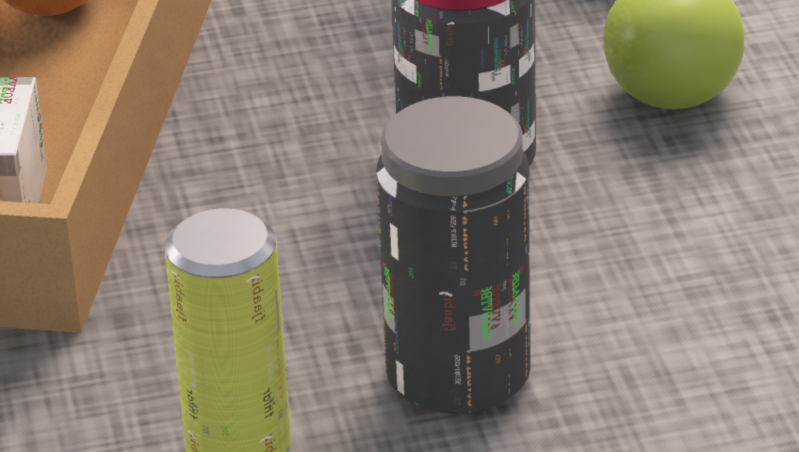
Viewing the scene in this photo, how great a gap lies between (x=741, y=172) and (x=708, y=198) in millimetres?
32

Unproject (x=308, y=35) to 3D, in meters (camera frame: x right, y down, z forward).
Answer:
(-0.056, -0.117, 1.736)

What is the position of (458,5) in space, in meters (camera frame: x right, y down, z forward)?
(0.032, -0.119, 1.520)

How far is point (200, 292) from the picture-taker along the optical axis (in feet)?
4.368

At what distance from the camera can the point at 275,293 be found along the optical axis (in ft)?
4.437

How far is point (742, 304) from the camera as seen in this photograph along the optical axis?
1.504 meters

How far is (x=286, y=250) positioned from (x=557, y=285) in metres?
0.152

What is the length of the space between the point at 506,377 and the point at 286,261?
17.6 centimetres

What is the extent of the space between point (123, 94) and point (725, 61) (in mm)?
344

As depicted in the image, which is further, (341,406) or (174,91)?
(174,91)

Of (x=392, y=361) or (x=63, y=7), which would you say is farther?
(x=63, y=7)

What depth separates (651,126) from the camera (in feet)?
5.391

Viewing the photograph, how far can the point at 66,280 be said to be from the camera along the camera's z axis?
1484 mm

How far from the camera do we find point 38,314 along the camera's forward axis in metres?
1.501

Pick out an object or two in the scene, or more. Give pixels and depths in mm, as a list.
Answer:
- jar (455, 254): 1373 mm

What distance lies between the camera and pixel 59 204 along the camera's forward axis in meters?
1.470

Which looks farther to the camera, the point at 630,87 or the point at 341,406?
the point at 630,87

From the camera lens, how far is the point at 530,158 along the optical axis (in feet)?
5.261
